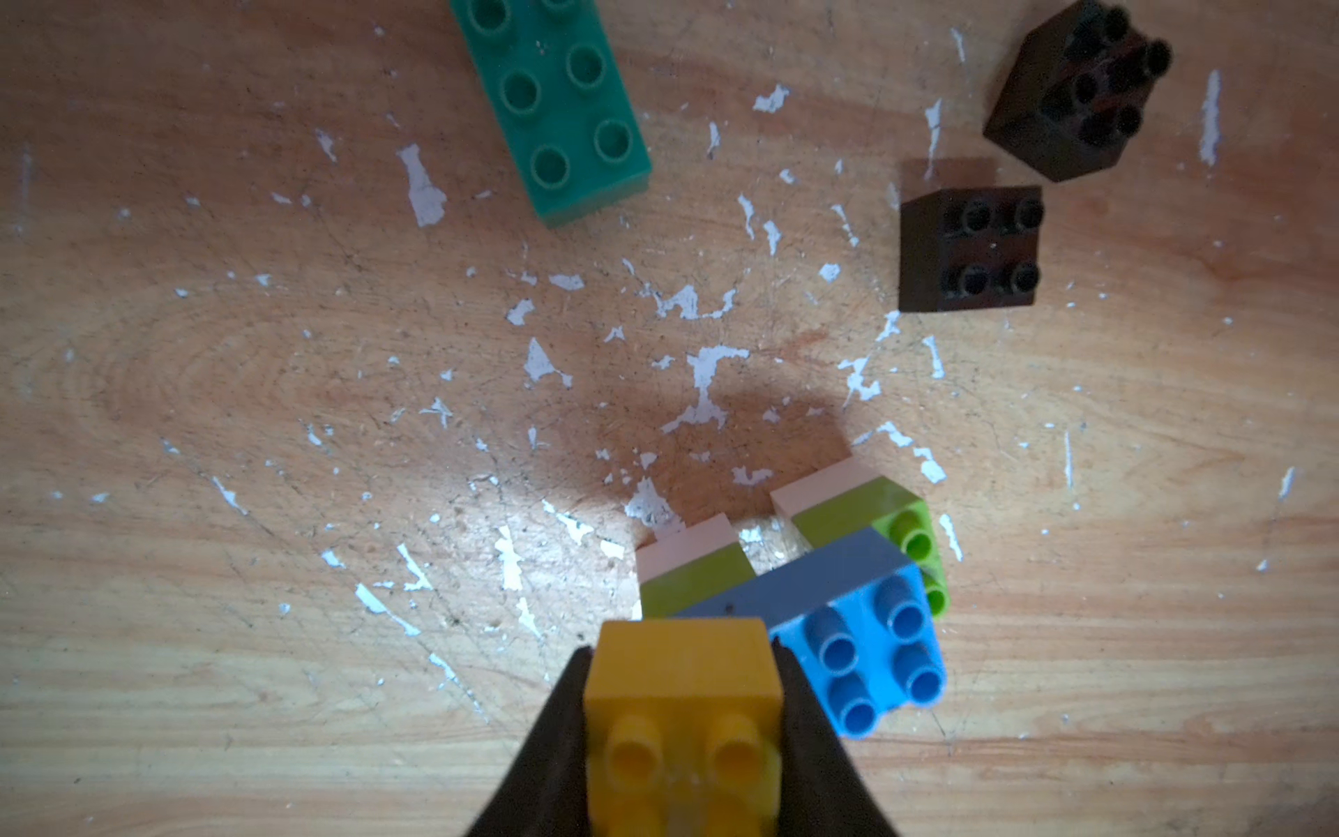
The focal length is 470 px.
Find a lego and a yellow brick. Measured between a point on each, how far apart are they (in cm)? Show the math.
Lego: pixel (541, 54), depth ~ 10.7 cm
Yellow brick: pixel (685, 681), depth ~ 7.3 cm
Offset across the image ~ 12.0 cm
Depth offset = 10.7 - 7.3 = 3.4 cm
Total distance = sqrt(offset across the image**2 + depth offset**2) = sqrt(12.0**2 + 3.4**2) = 12.5 cm
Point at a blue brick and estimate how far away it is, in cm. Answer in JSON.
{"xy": [844, 605], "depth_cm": 10.3}
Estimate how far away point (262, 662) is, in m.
0.142
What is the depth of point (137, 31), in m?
0.111
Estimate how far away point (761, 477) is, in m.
0.153
